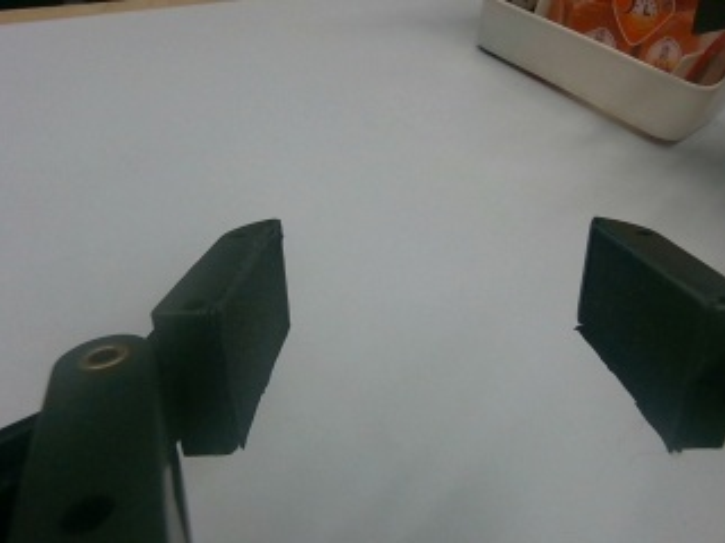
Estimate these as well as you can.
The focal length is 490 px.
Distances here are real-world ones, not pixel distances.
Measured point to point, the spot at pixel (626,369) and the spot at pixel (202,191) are 23.2cm apart.
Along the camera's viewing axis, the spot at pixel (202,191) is 26.7cm out.
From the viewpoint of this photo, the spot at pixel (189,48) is 38.2cm away.
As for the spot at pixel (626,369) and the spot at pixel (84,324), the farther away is the spot at pixel (84,324).
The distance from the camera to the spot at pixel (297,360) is 20.0cm.
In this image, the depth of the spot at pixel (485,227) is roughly 27.7cm.
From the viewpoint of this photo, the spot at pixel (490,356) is 21.4cm away.
